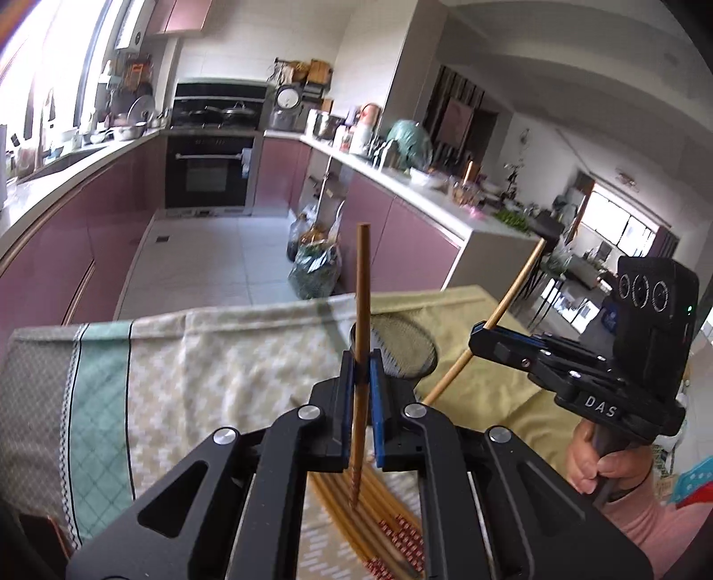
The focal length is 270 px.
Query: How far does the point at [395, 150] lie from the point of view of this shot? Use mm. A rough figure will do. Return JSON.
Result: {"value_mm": 1345}
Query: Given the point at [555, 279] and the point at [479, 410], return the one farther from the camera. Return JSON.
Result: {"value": "point at [555, 279]"}
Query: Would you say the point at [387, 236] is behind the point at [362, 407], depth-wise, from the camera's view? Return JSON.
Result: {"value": true}
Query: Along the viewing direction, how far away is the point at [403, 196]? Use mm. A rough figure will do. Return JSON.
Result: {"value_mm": 1024}
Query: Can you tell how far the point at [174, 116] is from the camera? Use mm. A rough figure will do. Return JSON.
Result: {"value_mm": 1678}
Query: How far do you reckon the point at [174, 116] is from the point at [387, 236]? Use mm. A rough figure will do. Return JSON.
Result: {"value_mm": 2282}
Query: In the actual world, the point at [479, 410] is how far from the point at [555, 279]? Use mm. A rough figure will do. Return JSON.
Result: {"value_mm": 2360}
